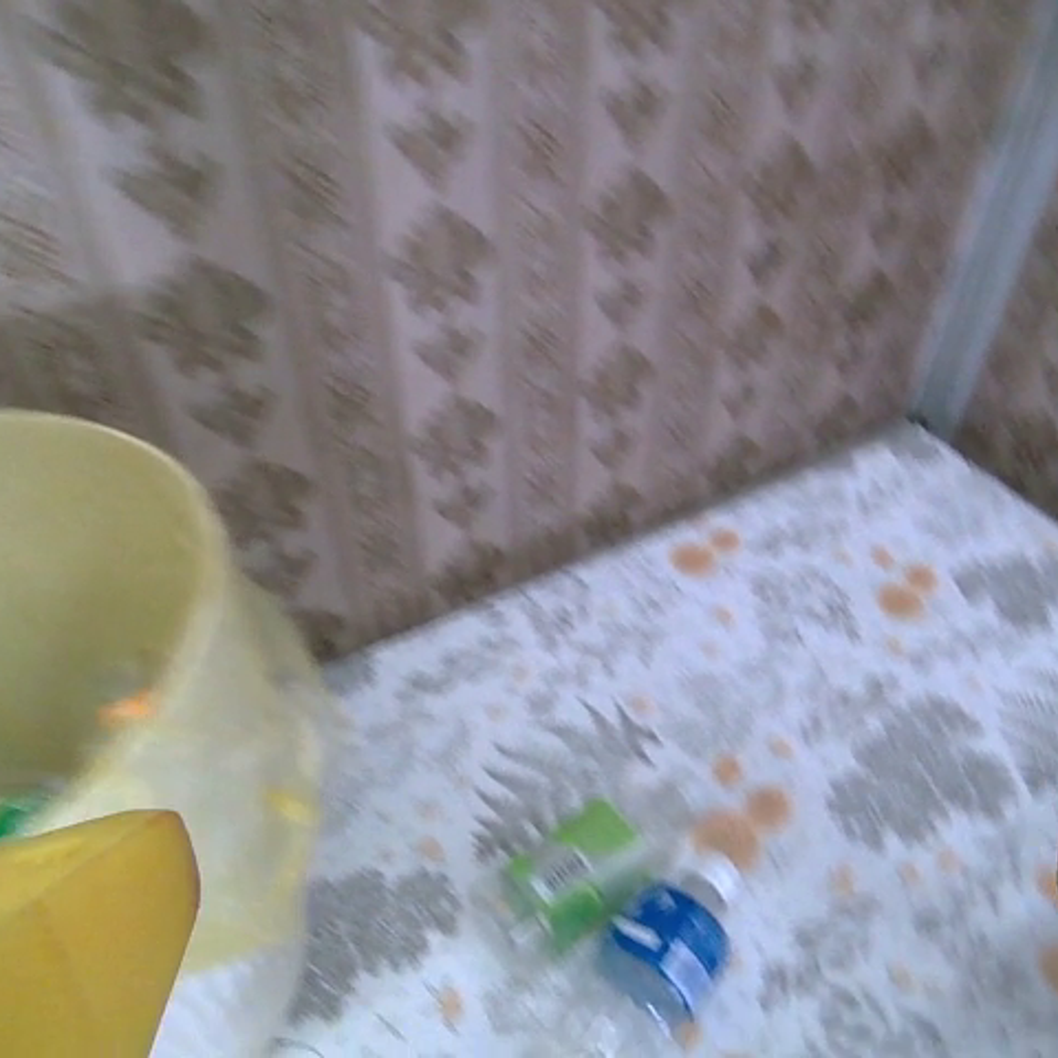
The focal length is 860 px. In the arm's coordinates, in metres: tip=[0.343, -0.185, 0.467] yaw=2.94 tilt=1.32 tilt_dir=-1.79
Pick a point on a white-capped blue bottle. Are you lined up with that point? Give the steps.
White-capped blue bottle: pixel (664, 957)
Spot straight below the gripper: below the image
Offset right in the image ≈ 0.043 m
Offset up in the image ≈ 0.152 m
Image right, in the arm's axes = (cos(yaw), sin(yaw)) = (cos(2.94), sin(2.94)) = (-0.980, 0.200)
Image up, in the arm's axes = (-sin(yaw), cos(yaw)) = (-0.200, -0.980)
Move = offset right × image right + offset up × image up = 0.043 × (-0.980, 0.200) + 0.152 × (-0.200, -0.980) = (-0.073, -0.140) m
Target = tip + move = (0.343, -0.185) + (-0.073, -0.140) = (0.270, -0.325) m
Length of the move = √((-0.073)² + (-0.140)²) = 0.158 m
Lined up (within 0.02 m)? 0.158 ≥ 0.02, so no
